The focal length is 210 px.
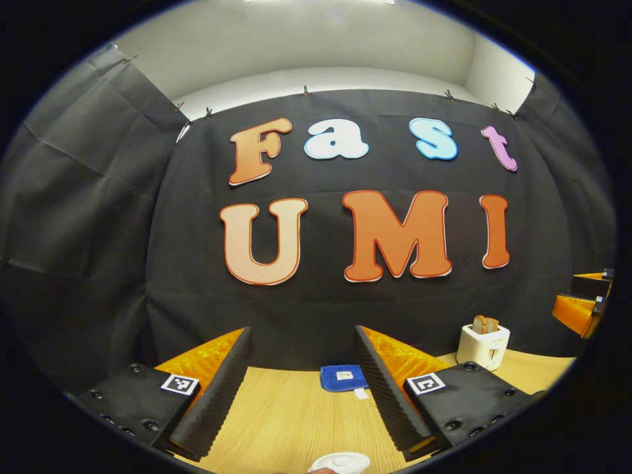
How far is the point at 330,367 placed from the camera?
0.605m

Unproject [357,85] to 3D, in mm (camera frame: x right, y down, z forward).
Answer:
(249, -946, 853)

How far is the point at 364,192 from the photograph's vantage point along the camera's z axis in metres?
0.659

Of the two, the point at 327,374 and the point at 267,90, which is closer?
the point at 327,374

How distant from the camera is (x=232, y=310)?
2.096 feet

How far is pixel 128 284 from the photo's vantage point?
1.626ft

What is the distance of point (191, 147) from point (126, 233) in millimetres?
510

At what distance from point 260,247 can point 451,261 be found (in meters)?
0.626

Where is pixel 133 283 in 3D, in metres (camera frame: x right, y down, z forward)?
(-0.650, 0.187, 0.524)

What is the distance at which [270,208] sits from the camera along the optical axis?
67.9 centimetres

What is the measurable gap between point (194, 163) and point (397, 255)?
0.861 m

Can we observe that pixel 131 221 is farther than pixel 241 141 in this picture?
No

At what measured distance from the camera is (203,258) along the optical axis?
0.656m

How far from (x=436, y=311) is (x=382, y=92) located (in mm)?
1105

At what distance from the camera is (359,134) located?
73.2 centimetres

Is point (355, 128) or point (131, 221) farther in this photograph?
point (355, 128)

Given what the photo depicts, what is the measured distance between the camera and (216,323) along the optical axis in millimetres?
629
